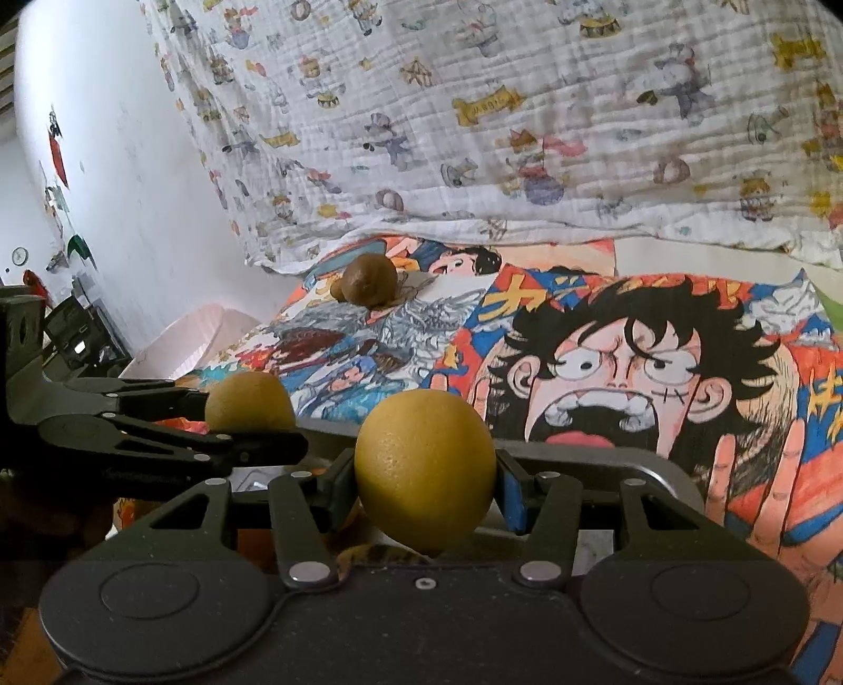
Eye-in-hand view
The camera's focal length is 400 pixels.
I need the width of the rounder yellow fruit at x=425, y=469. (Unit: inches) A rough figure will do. Maybe 2in.
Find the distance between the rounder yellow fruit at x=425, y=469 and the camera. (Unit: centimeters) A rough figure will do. It's 11cm away.
